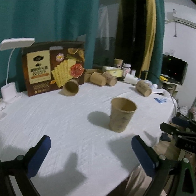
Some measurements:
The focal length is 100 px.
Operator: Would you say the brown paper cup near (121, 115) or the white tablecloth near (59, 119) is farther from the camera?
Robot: white tablecloth
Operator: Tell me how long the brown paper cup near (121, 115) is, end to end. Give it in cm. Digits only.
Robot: 10.3
